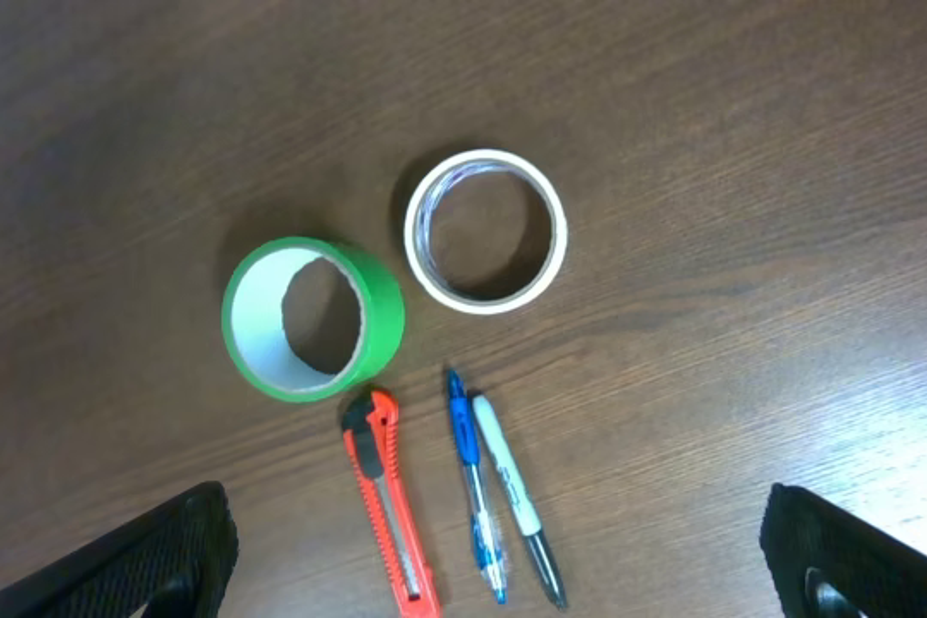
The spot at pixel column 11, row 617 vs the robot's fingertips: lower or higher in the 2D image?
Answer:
lower
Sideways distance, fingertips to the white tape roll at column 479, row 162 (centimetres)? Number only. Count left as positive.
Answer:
1.5
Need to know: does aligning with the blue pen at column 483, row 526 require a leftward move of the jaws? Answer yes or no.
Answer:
yes
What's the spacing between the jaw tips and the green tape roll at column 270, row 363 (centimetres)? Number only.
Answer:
26.5
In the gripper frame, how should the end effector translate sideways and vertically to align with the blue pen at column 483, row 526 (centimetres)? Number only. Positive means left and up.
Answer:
(1.3, -18.8)
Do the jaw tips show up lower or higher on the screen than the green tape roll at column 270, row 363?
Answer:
lower
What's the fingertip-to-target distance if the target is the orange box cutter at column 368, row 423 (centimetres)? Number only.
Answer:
26.0
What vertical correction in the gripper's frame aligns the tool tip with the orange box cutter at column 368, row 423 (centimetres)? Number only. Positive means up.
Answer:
-13.4
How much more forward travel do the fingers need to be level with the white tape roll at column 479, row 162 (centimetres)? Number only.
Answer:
24.8
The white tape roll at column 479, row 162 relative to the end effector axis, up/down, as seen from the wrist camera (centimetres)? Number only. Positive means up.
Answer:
1.5
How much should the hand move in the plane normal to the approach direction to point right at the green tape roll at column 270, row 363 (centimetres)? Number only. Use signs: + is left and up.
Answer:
(13.7, -9.3)
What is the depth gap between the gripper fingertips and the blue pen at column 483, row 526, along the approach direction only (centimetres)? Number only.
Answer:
17.8
